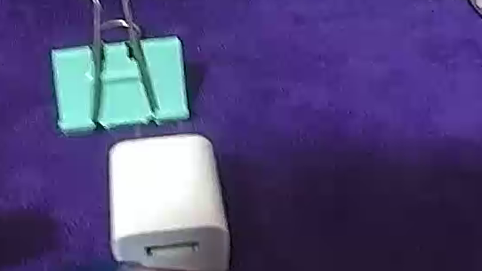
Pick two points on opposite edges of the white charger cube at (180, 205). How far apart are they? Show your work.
Actual span ~ 2.7 cm
Edge pixels: (110, 207), (224, 205)
Apparent span = sqrt((224 - 110)**2 + (207 - 205)**2) = 114 px
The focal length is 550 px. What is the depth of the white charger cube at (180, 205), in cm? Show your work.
Depth = focal length * actual span / apparent span = 550 * 2.7 / 114 = 13.0 cm
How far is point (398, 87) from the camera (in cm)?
18.8
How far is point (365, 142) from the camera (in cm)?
17.0
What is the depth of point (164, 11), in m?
0.212
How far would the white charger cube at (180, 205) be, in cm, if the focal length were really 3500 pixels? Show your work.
Depth = focal length * actual span / apparent span = 3500 * 2.7 / 114 = 82.9 cm
